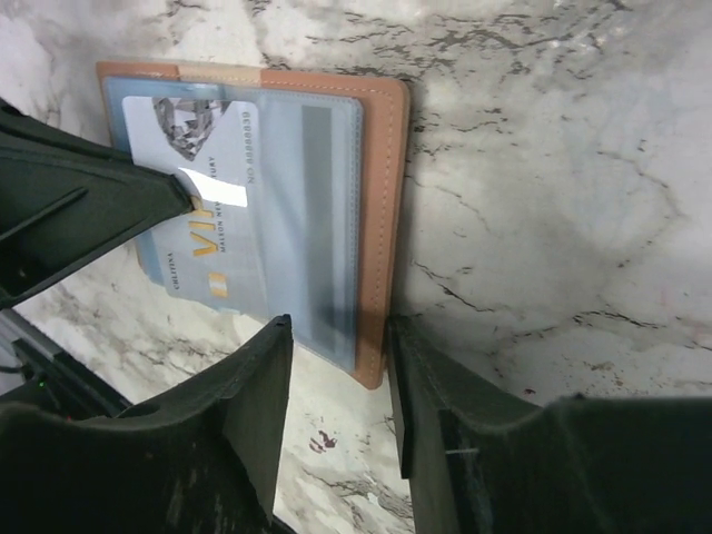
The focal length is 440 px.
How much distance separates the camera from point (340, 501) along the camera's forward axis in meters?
0.22

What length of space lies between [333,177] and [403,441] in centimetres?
7.9

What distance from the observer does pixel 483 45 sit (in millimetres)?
105

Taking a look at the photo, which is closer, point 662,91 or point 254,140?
point 662,91

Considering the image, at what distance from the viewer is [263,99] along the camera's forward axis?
0.14 m

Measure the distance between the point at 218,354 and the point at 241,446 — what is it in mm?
159

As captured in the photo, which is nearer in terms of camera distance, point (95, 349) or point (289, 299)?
point (289, 299)

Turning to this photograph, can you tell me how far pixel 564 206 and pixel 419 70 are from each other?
0.170 ft

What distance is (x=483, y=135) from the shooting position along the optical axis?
11.2 centimetres

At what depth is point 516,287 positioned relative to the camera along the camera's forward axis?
0.400 ft

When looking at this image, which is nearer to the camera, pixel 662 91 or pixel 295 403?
pixel 662 91

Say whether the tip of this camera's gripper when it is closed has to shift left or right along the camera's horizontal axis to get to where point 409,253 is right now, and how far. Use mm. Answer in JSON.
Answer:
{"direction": "right", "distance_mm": 22}

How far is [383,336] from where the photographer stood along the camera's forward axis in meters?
0.15

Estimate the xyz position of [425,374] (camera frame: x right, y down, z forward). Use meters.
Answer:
(0.014, 0.022, 0.092)

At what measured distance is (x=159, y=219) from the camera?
168mm

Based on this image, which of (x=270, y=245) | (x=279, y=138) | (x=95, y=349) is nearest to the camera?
(x=279, y=138)

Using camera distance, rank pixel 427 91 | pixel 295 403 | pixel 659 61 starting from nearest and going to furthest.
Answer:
pixel 659 61 → pixel 427 91 → pixel 295 403

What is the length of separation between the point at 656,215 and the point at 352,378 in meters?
0.12

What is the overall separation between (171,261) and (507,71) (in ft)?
0.51

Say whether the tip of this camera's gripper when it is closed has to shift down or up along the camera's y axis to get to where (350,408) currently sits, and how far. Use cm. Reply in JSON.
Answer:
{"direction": "down", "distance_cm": 3.9}

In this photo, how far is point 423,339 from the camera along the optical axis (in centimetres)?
11.9

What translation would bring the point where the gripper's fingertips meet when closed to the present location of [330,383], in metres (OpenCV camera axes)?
(-0.006, 0.029, 0.037)

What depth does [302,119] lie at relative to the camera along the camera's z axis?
0.440ft

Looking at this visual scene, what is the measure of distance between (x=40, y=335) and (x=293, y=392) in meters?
0.40

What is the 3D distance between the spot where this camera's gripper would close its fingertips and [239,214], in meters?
0.06

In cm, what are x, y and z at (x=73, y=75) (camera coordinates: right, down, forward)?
(-14.6, -10.0, 22.0)

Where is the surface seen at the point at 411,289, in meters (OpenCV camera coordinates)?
(0.017, 0.006, 0.144)
